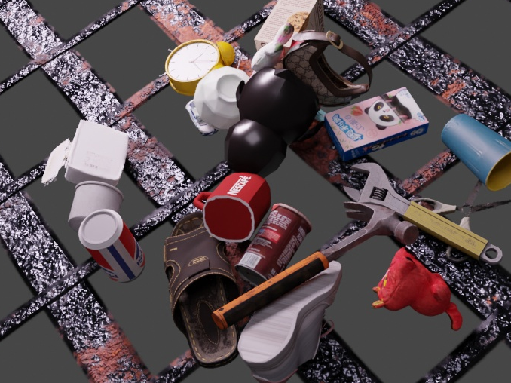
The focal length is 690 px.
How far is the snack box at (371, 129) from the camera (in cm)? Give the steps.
Edge pixels: (331, 139), (419, 107)
True size ≈ 15.9 cm
Size in the image = √((419 − 331)² + (139 − 107)²) = 94 px
Distance from the camera = focal length × true size / size in the image = 690 × 15.9 / 94 = 116.7 cm
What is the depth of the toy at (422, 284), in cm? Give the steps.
Edge pixels: (372, 289), (460, 312)
True size ≈ 13.0 cm
Size in the image = √((460 − 372)² + (312 − 289)²) = 91 px
Distance from the camera = focal length × true size / size in the image = 690 × 13.0 / 91 = 98.6 cm
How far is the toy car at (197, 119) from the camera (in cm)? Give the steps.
Edge pixels: (186, 104), (212, 135)
True size ≈ 7.4 cm
Size in the image = √((212 − 186)² + (135 − 104)²) = 40 px
Distance from the camera = focal length × true size / size in the image = 690 × 7.4 / 40 = 127.7 cm
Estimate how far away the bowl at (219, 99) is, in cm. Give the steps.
Edge pixels: (223, 66), (223, 129)
True size ≈ 11.3 cm
Size in the image = 129 − 66 = 63 px
Distance from the camera = focal length × true size / size in the image = 690 × 11.3 / 63 = 123.8 cm
